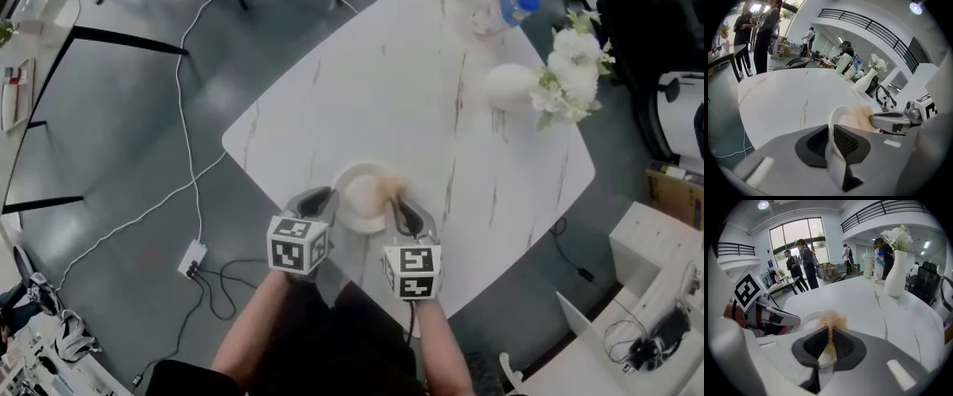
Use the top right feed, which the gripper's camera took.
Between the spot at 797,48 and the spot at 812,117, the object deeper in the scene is the spot at 797,48.
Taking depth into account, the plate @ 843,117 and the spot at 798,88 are 5.7 inches apart.
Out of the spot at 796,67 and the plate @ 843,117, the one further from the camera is the spot at 796,67.
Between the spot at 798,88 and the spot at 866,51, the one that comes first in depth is the spot at 798,88.
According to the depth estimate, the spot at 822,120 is 4.8 inches from the camera.
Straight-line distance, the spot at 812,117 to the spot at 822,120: 0.9 inches.
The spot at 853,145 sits 2.2 inches from the camera.
